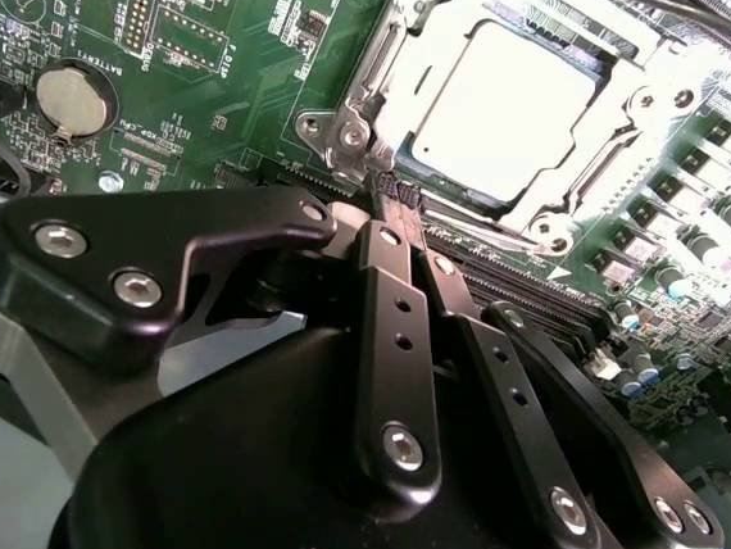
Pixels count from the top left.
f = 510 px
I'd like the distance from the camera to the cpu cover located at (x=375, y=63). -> 13.9 centimeters.
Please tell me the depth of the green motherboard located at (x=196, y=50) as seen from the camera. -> 14.2 centimeters.
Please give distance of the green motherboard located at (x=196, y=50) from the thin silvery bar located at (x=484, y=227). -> 10.5 centimeters.
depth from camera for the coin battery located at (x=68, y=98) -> 14.3 centimeters.
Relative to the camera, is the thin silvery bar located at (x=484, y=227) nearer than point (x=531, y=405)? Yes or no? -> No.
